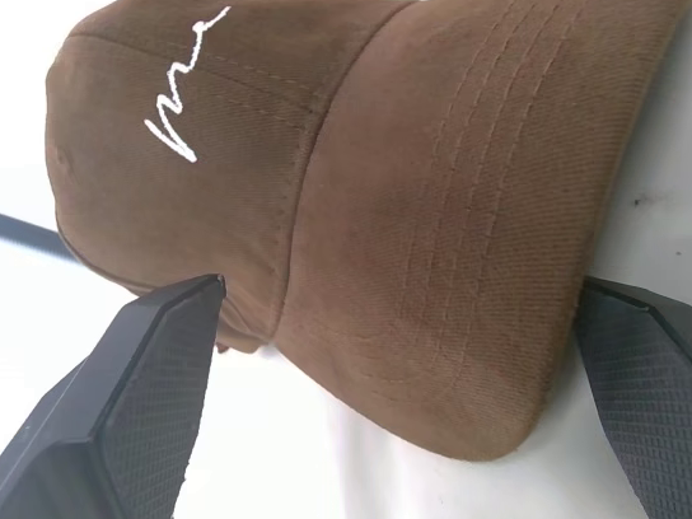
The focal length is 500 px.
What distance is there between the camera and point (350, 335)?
11.7cm

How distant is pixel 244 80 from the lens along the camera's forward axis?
0.129 meters

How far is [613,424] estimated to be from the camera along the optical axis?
0.084m

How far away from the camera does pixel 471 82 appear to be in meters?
0.100

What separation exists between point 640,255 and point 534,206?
32 millimetres

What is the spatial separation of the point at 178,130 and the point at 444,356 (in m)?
0.092

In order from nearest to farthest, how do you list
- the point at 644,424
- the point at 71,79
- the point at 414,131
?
the point at 644,424 < the point at 414,131 < the point at 71,79

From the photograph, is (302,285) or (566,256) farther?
(302,285)

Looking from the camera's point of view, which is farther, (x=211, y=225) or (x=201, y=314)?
(x=211, y=225)

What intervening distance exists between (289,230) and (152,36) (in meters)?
0.075

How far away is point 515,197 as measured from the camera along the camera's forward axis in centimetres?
8.8

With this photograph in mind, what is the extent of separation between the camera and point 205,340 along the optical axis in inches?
3.70

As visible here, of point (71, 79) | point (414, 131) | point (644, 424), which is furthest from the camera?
point (71, 79)

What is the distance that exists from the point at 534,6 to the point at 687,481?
87 millimetres

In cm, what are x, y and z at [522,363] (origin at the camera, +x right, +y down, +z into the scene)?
(3.1, 1.8, 8.8)

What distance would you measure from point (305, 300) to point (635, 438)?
0.076m

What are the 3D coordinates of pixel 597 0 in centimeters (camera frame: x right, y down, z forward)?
(4.6, -4.8, 9.1)

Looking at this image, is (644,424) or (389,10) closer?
(644,424)

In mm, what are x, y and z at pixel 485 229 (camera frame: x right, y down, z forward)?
(25, -5, 91)

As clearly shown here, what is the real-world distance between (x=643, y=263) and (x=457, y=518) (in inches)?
2.80

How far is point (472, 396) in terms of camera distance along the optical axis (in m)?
0.098

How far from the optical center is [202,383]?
0.302 feet

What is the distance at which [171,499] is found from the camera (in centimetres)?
7.5
